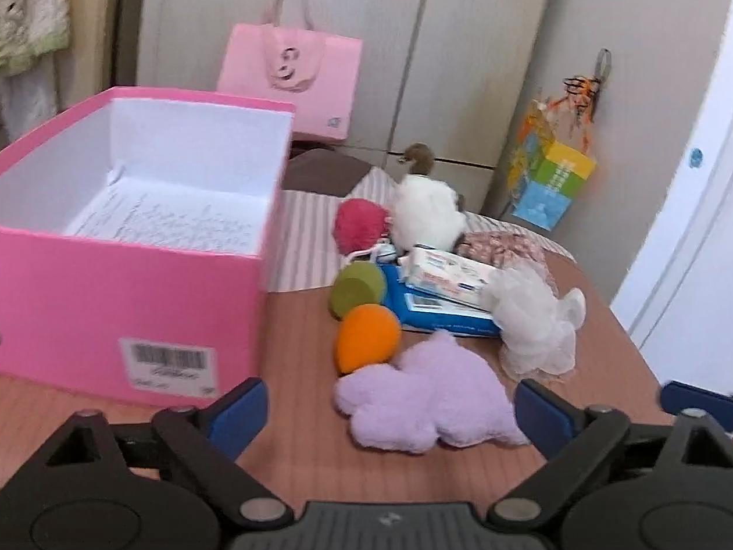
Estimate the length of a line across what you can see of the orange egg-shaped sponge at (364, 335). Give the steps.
Physical span ≈ 4.4 cm
Opposite edges: (335, 345), (400, 325)
Span in pixels = sqrt((400 - 335)^2 + (345 - 325)^2) = 68 px
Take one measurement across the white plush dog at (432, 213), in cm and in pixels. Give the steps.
Physical span ≈ 6.4 cm
Opposite edges: (390, 212), (462, 214)
Span in pixels = sqrt((462 - 390)^2 + (214 - 212)^2) = 72 px
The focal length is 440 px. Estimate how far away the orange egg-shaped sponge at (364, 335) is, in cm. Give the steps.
Depth = focal length * physical span / span in pixels = 440 * 4.4 / 68 = 28.5 cm
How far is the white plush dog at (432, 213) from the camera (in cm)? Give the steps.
Depth = focal length * physical span / span in pixels = 440 * 6.4 / 72 = 39.1 cm
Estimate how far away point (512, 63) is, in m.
1.065
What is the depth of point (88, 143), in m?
0.322
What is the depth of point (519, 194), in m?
0.889
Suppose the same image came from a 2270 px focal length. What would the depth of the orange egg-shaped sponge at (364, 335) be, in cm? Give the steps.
Depth = focal length * physical span / span in pixels = 2270 * 4.4 / 68 = 146.9 cm
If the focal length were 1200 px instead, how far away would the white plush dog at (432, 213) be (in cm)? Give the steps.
Depth = focal length * physical span / span in pixels = 1200 * 6.4 / 72 = 106.7 cm
